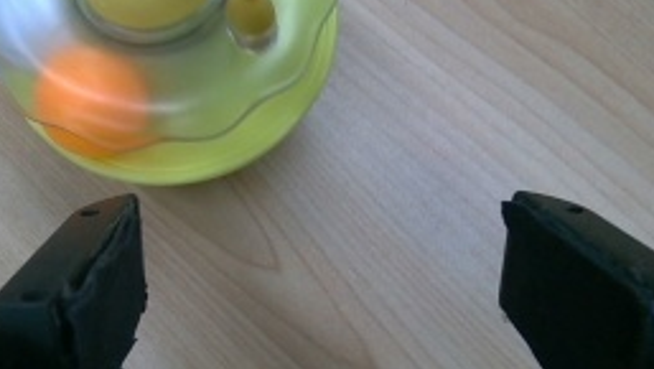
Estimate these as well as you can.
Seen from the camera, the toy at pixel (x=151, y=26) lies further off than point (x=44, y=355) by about 5.2 cm.
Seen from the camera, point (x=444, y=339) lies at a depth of 16.8 cm.
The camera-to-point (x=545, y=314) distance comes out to 9.1 cm.
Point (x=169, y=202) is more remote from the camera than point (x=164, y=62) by 5.0 cm.
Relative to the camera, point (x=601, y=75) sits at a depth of 20.0 cm.
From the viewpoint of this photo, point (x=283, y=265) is 16.6 cm away.
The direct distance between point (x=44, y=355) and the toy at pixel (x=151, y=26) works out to 7.5 cm.
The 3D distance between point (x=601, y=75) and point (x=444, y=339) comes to 10.8 cm.
